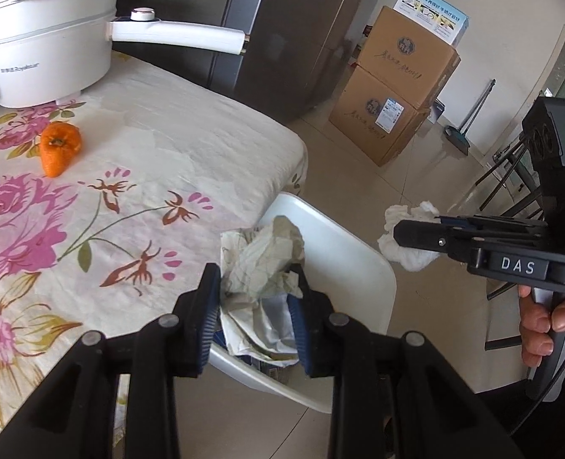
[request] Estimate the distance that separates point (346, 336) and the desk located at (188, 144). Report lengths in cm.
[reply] 26.0
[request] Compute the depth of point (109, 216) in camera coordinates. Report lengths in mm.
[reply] 183
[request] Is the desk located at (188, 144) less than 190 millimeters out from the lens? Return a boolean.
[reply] false
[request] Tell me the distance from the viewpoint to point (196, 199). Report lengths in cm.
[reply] 22.7
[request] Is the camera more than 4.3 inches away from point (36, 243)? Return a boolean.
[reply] true
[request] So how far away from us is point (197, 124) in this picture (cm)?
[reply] 28.9
